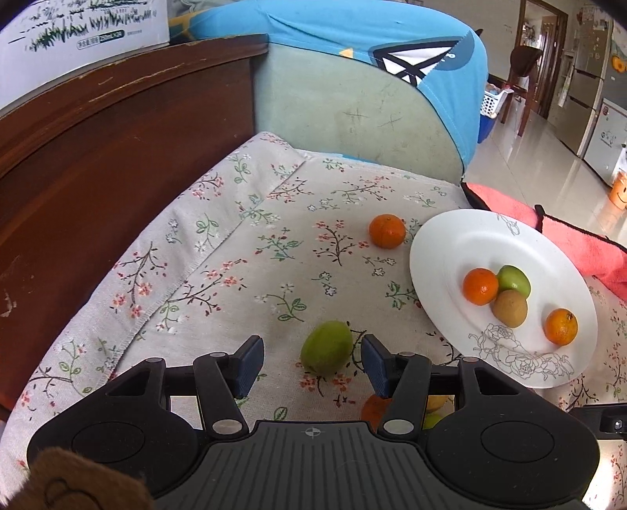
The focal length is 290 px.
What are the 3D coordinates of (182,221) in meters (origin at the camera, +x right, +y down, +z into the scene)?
(-0.114, -0.044, 0.233)

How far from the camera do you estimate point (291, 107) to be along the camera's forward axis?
366 millimetres

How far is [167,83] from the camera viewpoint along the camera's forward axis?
0.19 metres

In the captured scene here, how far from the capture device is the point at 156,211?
0.23 m

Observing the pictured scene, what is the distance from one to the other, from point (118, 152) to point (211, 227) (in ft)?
0.36

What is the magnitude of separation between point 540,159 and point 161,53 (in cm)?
218.9

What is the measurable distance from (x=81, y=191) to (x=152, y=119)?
8.8 cm

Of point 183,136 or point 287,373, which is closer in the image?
point 287,373

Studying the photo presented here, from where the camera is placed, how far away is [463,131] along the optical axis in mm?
316

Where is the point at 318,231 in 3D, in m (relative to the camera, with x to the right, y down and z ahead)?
(0.004, -0.037, 0.271)

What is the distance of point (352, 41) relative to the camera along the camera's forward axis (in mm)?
276

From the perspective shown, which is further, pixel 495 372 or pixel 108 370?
pixel 108 370

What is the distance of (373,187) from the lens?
339 mm

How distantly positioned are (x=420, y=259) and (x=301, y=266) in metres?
0.10

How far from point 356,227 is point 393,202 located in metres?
0.08

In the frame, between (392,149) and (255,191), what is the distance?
7.84 inches

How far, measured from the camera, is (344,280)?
228 mm

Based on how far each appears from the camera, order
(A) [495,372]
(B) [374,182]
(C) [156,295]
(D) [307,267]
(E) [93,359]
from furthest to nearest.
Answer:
1. (B) [374,182]
2. (D) [307,267]
3. (C) [156,295]
4. (E) [93,359]
5. (A) [495,372]

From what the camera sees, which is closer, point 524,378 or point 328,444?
point 328,444

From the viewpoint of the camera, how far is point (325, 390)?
0.546 ft

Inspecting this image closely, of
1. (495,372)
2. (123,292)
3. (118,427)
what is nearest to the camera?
(118,427)

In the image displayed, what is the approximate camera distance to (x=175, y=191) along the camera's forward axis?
0.824 ft

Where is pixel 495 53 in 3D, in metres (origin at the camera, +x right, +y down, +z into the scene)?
(2.551, -3.068, 2.652)
